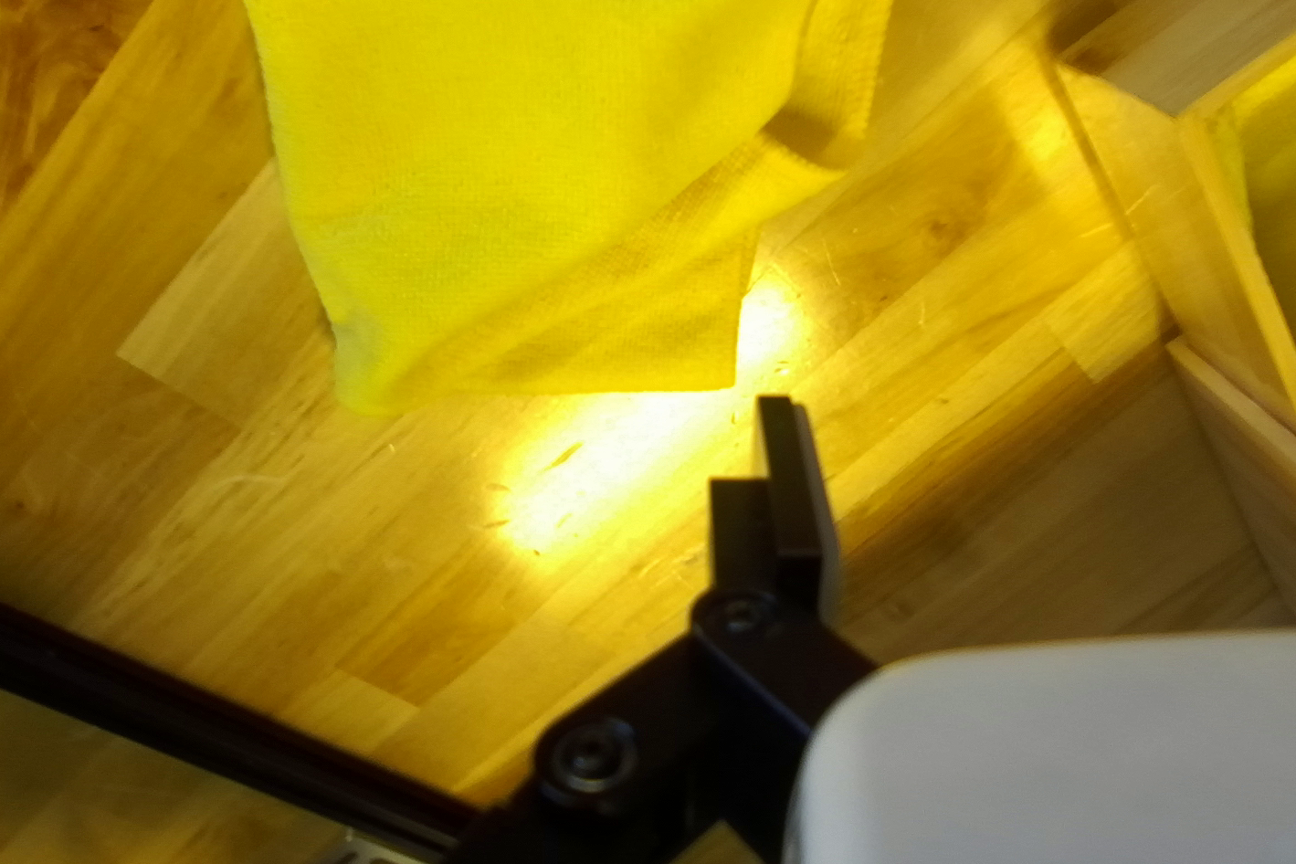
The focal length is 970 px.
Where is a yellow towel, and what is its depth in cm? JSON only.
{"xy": [567, 102], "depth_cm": 22.7}
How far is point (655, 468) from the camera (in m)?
0.375
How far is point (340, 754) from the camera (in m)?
0.437
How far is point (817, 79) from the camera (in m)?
0.278
